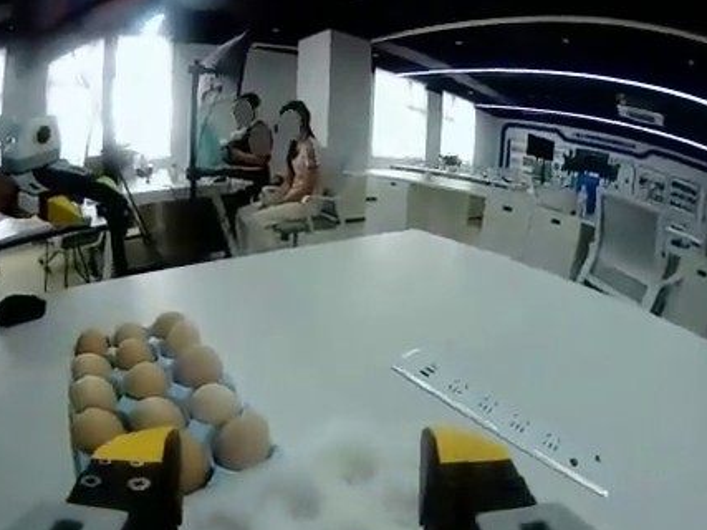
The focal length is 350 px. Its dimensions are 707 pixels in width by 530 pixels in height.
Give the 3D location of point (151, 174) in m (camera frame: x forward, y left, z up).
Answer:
(2.445, 1.637, 0.760)

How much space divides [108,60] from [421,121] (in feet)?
20.066

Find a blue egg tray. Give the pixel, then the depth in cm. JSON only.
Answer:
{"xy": [217, 469], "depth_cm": 18.7}

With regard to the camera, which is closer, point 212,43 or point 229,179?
point 229,179

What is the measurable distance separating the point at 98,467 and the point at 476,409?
0.332m

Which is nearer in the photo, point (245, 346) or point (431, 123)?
point (245, 346)

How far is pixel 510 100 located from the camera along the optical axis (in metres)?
5.862

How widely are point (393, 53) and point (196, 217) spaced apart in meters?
4.364

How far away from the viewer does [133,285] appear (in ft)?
1.698

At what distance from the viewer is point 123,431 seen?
0.190 metres

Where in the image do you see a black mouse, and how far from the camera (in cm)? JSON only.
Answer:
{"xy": [17, 308], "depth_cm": 33.4}

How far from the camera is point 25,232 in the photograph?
1.369ft

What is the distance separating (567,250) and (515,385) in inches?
83.37

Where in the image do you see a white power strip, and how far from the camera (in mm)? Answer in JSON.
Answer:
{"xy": [495, 423], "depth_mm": 298}

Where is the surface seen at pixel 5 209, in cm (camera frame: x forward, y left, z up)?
(25.7, 41.4, 7.1)

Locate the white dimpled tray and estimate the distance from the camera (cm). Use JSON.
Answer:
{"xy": [322, 525], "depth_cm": 16.2}

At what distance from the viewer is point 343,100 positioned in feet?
13.177

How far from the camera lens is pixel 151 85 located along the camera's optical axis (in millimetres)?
3323

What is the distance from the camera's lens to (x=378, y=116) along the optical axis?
17.448ft

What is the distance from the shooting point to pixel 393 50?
458.4 centimetres

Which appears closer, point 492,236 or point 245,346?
point 245,346
